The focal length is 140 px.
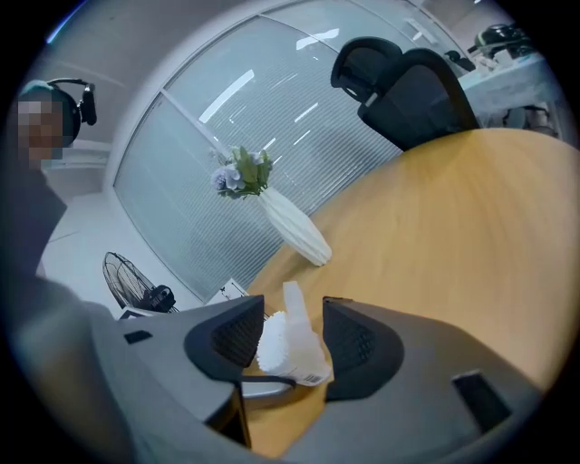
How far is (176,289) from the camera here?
0.930 meters

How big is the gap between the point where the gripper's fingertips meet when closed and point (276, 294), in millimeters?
287

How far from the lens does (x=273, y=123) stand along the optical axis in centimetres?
68.7

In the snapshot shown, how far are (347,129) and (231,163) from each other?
2.583 ft

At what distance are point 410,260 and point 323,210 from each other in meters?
0.580

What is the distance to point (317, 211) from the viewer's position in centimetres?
79.4

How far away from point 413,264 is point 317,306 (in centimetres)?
16.1

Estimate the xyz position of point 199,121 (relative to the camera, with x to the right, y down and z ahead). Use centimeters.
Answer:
(-60.1, -71.7, 67.6)

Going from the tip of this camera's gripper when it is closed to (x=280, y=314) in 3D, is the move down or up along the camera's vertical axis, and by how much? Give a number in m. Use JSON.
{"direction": "down", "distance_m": 0.050}

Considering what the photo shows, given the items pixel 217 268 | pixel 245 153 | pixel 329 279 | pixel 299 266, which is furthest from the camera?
pixel 217 268

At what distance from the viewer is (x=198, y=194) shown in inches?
31.86

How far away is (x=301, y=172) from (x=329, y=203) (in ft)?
0.795

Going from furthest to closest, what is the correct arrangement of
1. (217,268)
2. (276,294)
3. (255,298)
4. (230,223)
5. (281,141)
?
(217,268) → (230,223) → (281,141) → (276,294) → (255,298)

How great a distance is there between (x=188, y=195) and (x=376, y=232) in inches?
42.29

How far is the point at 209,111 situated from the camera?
0.658 m

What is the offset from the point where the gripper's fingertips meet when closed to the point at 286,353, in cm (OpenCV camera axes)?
(0.4, 7.5, 0.5)

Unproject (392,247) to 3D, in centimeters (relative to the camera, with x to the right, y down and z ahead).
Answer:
(16.3, 3.0, 18.6)

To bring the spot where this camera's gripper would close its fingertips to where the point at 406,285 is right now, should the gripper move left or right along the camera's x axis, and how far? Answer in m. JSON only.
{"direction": "right", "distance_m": 0.144}

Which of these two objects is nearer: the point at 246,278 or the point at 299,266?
the point at 299,266

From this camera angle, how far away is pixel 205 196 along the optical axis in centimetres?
81.1

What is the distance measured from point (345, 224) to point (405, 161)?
33.0cm

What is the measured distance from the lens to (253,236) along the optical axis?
0.869 metres

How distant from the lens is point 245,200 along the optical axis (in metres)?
0.813

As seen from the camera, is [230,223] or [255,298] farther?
[230,223]

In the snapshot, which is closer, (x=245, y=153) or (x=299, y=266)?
(x=245, y=153)

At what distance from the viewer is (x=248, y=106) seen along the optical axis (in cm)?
65.6

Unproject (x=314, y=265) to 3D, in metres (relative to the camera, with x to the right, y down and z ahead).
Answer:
(0.063, 0.092, 0.332)
